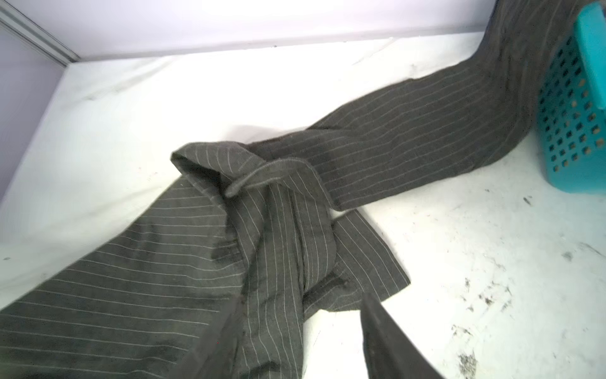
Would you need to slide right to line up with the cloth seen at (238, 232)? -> Nope.
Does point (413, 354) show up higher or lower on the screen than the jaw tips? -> Lower.
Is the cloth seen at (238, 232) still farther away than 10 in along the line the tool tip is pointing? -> Nope.
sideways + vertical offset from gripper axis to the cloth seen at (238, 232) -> Left by 2.7 in and down by 2.8 in.
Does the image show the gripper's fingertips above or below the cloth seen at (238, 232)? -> Below.
